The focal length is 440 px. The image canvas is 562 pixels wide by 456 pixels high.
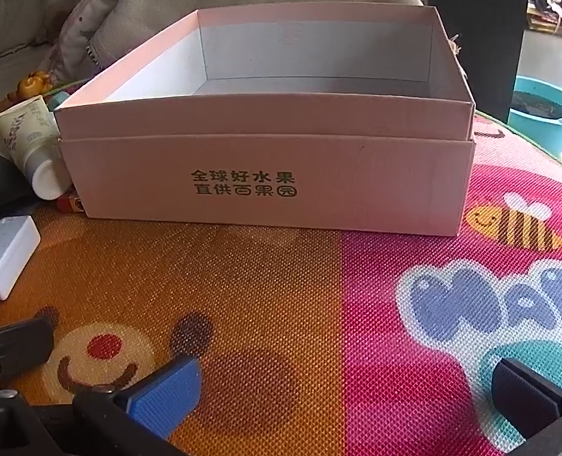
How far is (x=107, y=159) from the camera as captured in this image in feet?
0.684

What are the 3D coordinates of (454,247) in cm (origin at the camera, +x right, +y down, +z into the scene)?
(7.8, 0.9, 19.1)

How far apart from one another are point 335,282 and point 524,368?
9.1 centimetres

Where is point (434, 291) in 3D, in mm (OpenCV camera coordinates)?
(62, 26, 173)

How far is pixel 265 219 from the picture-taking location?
0.695ft

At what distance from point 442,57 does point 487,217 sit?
0.364 feet

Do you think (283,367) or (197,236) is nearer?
(283,367)

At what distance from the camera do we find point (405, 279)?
0.180m

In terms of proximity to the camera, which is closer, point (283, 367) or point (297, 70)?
point (283, 367)

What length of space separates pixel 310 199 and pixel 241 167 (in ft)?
0.111

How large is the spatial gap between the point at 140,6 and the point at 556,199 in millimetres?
430

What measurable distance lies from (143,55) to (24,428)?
0.255 meters

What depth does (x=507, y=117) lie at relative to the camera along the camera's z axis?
1016mm

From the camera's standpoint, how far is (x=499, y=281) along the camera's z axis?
171 mm

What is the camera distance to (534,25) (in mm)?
2470

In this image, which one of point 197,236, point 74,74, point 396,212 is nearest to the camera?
point 396,212

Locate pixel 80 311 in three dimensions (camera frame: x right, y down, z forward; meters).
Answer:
(-0.092, 0.036, 0.186)

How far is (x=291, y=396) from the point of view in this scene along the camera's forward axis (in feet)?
0.474

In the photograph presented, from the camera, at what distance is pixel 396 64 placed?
0.332 m

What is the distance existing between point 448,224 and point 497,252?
2.6cm

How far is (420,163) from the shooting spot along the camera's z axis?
0.575 ft

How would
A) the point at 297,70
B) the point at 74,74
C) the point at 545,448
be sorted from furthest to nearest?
the point at 74,74, the point at 297,70, the point at 545,448

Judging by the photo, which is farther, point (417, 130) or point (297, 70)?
point (297, 70)
